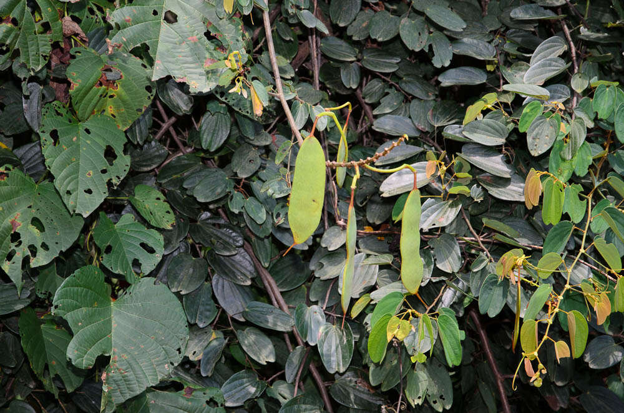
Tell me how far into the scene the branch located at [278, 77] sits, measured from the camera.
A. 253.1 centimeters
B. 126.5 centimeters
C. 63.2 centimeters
C.

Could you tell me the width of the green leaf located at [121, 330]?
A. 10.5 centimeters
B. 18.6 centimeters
A.

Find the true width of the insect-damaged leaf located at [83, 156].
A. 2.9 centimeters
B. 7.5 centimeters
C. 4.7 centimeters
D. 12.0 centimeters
B.

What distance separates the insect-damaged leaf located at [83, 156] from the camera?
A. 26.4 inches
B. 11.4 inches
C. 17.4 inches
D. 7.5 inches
A.

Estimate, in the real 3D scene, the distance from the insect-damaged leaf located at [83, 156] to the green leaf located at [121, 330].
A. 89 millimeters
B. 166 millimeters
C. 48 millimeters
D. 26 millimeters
B.

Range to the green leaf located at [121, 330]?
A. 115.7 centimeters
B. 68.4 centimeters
B.

